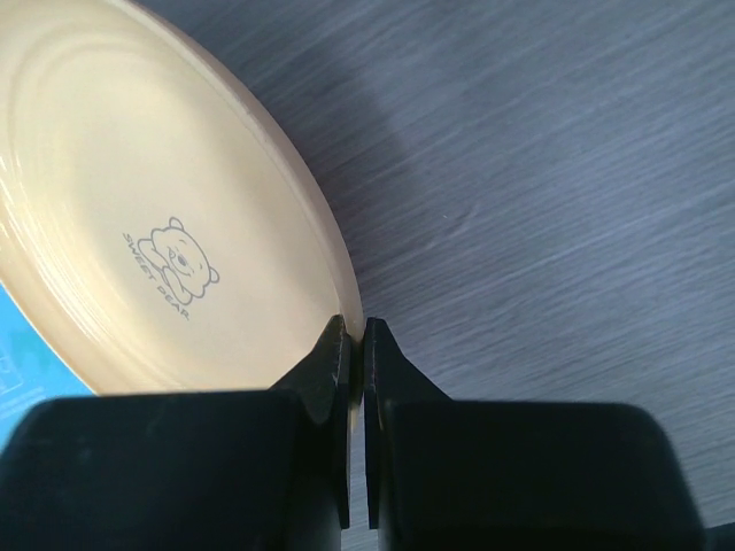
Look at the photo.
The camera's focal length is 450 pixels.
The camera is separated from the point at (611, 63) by 17.7 cm.
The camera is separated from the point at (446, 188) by 20.0 cm.
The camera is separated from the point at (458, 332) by 21.4 cm.
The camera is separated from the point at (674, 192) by 18.3 cm.
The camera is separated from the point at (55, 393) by 26.9 cm.
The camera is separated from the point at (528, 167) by 19.2 cm.
